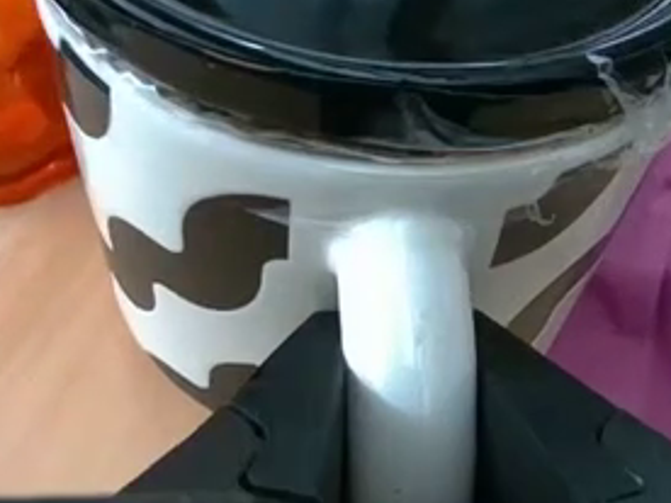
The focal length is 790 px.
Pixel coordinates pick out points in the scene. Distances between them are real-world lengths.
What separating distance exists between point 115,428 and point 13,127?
8.3 centimetres

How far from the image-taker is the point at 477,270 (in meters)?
0.104

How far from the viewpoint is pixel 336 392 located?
0.079 meters

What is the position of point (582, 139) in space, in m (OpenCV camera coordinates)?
(0.029, -0.013, 0.093)

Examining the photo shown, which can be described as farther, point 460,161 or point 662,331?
point 662,331

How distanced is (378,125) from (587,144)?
0.026 metres

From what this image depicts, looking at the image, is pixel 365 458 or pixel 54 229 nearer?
pixel 365 458

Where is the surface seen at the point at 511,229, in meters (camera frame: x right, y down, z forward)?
(0.022, -0.003, 0.100)

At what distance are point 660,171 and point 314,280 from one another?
0.339 m

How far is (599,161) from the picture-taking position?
0.316ft

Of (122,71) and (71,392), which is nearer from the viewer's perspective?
(122,71)

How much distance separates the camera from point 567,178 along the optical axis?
96 millimetres

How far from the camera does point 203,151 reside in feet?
0.309

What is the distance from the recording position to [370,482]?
8.0 cm

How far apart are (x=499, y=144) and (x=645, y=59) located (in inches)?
0.84

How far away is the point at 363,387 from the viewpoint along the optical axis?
0.081 meters

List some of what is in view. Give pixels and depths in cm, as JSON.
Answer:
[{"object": "black mug", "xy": [382, 83], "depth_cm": 8.5}]

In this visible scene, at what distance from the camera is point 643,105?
9.5 centimetres
